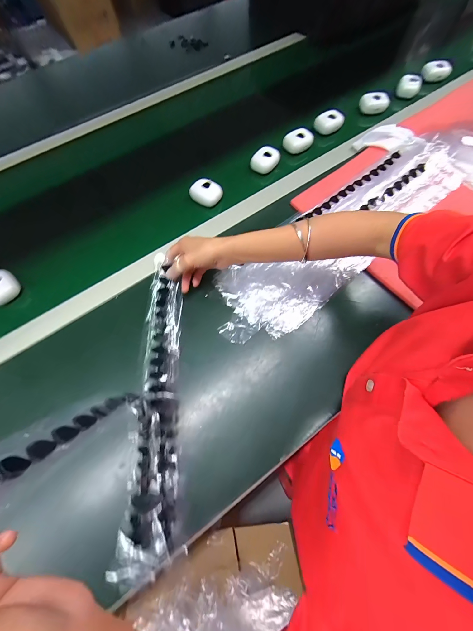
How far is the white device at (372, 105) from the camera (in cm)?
57.8
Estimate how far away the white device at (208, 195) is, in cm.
48.5
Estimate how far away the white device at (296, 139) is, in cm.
53.8
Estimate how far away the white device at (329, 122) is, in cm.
55.5
